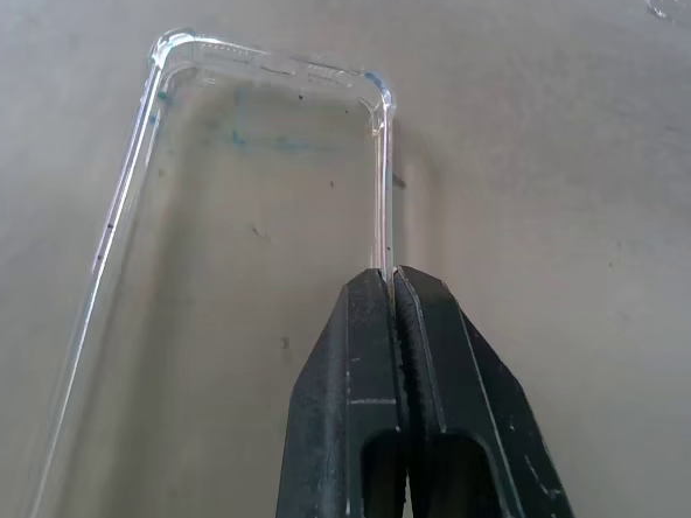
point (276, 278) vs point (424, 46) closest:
point (276, 278)
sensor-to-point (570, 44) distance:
6.5 inches
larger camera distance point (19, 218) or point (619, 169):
point (619, 169)
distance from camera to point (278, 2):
5.4 inches
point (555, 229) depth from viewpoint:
5.0 inches
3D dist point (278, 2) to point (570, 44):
4.1 inches
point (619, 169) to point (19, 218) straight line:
6.3 inches
